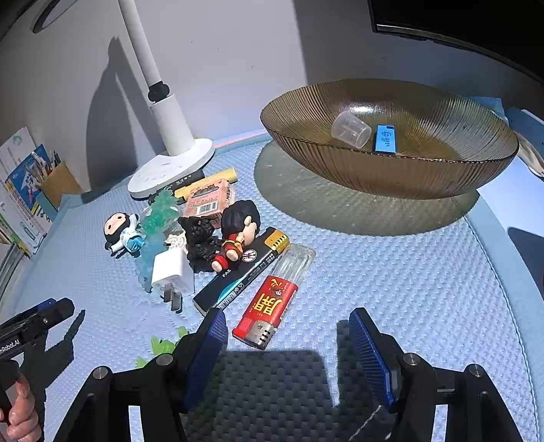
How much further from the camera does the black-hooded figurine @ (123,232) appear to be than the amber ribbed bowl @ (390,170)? Depth difference is 95 mm.
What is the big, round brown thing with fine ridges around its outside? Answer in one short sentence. It is a bowl.
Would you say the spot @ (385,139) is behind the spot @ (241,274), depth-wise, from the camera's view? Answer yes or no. Yes.
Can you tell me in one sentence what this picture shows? Black gripper fingers reach over a pale blue table holding a cluster of small figurines and odds and ends, with a brown bowl and a white stand behind them.
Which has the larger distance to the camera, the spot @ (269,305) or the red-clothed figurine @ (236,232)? the red-clothed figurine
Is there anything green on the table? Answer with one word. Yes
